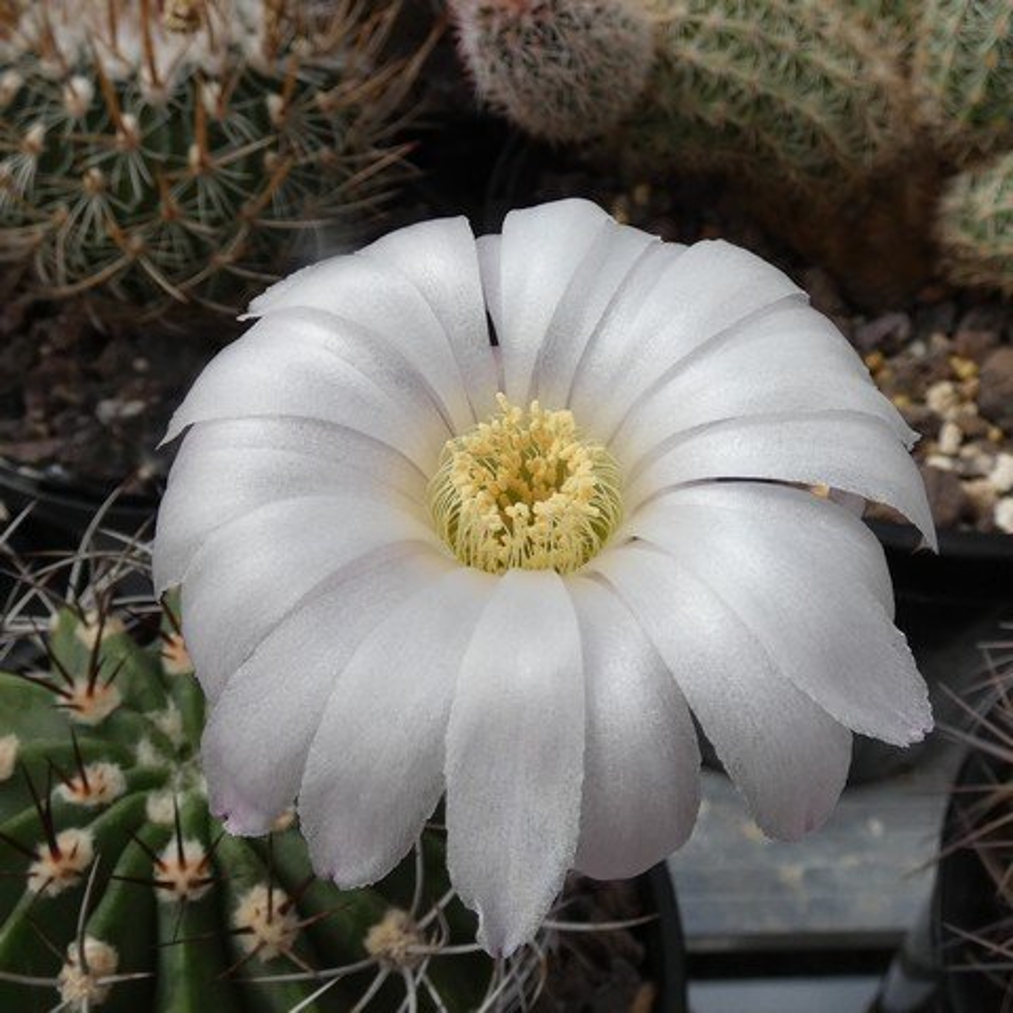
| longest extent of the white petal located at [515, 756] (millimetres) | 33 |
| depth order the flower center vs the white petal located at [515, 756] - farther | flower center |
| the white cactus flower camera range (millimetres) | 207 |
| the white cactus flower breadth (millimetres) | 72 |
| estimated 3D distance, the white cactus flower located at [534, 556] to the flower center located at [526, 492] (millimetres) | 10 |
